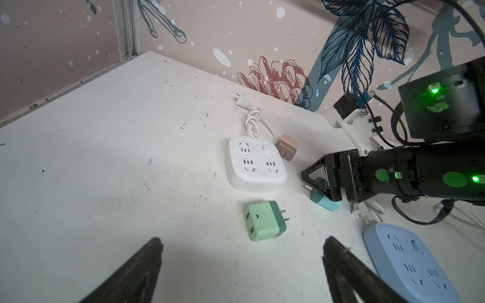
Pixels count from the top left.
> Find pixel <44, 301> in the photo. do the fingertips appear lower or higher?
In the photo, the fingertips appear higher than pixel <44, 301>.
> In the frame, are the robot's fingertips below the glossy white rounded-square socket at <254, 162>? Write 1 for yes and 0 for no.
1.
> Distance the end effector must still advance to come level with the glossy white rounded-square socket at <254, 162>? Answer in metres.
Around 0.181 metres to go.
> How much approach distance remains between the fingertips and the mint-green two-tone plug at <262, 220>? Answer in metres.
About 0.095 metres.
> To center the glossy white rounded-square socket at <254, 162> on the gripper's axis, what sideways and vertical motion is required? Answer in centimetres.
You'd move 2.5 centimetres right and 5.9 centimetres down.
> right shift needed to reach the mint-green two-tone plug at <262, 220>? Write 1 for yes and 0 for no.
1
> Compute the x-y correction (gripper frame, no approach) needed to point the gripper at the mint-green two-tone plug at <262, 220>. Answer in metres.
Shift 0.029 metres right and 0.089 metres down.
